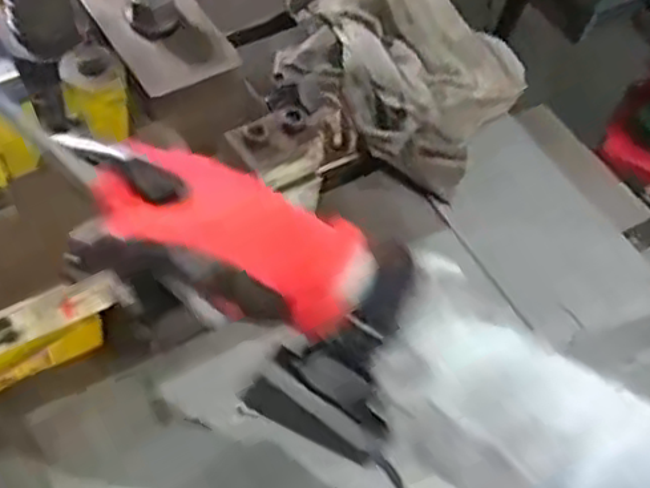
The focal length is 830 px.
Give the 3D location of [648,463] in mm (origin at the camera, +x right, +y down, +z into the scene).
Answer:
(132, 92, 361)

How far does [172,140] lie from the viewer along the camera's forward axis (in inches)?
22.35

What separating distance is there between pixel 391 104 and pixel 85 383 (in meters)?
0.39

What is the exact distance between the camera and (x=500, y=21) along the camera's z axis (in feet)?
5.52

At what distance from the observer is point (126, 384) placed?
0.61 metres

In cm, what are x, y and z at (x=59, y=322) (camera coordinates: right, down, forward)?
(-18.3, 5.4, 54.3)

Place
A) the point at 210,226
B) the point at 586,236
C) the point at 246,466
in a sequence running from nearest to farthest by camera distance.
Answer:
1. the point at 210,226
2. the point at 246,466
3. the point at 586,236

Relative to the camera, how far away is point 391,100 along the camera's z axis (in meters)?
0.80

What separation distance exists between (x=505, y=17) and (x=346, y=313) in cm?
146.2

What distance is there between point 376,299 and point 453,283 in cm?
3.9

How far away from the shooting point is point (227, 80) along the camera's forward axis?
642mm

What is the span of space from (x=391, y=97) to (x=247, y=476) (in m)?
0.38

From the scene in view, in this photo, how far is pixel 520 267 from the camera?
0.75 m

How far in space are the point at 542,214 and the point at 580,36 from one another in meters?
2.00

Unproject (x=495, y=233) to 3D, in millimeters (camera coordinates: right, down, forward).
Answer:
(147, -7, 771)

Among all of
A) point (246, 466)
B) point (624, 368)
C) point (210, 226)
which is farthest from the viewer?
point (624, 368)

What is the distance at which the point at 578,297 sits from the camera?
2.464 ft

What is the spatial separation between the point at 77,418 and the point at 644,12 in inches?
100.72

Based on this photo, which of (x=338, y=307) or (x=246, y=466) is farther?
(x=246, y=466)

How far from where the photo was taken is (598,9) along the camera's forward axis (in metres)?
2.52

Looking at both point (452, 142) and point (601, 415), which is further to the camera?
point (452, 142)

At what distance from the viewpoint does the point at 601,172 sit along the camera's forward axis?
0.85m

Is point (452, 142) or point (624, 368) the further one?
point (452, 142)
